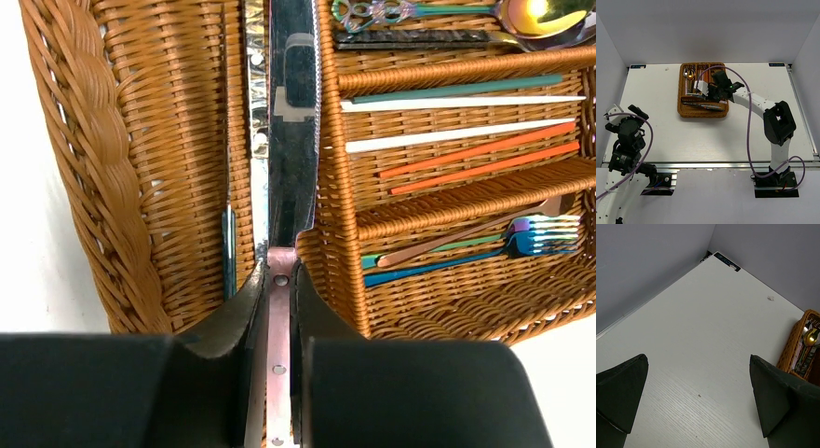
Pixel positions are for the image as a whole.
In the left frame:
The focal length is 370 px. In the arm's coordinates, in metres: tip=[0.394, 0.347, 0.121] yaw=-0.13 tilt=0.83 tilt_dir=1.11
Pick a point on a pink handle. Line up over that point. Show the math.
Pink handle: at (280, 324)
Spot straight below the gripper: (240, 240)
Error right in the image ≈ -0.009 m (measured parallel to the ground, though from here the point appears right of the landing spot)
Error up in the image ≈ -0.012 m
Image right, in the arm's axes = (cos(yaw), sin(yaw)) = (cos(-0.13), sin(-0.13)) = (0.992, -0.130)
Image up, in the arm's axes = (-sin(yaw), cos(yaw)) = (0.130, 0.992)
Move = error right × image right + error up × image up = -0.009 × (0.992, -0.130) + (-0.012) × (0.130, 0.992) = (-0.010, -0.011) m
New position = tip + move = (0.394, 0.347) + (-0.010, -0.011) = (0.384, 0.336) m
Length of the move = √((-0.010)² + (-0.011)²) = 0.015 m
Already lined up (within 0.02 m)? 0.015 < 0.02, so yes
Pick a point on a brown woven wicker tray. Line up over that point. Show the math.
Brown woven wicker tray: at (84, 141)
Spot straight below the gripper: (240, 240)
Error right in the image ≈ -0.078 m
Error up in the image ≈ 0.053 m
Image right, in the arm's axes = (cos(yaw), sin(yaw)) = (cos(-0.13), sin(-0.13)) = (0.992, -0.130)
Image up, in the arm's axes = (-sin(yaw), cos(yaw)) = (0.130, 0.992)
Move = error right × image right + error up × image up = -0.078 × (0.992, -0.130) + 0.053 × (0.130, 0.992) = (-0.070, 0.063) m
New position = tip + move = (0.394, 0.347) + (-0.070, 0.063) = (0.324, 0.410) m
Length of the move = √((-0.070)² + 0.063²) = 0.094 m
Already lined up (within 0.02 m)? 0.094 ≥ 0.02, so no
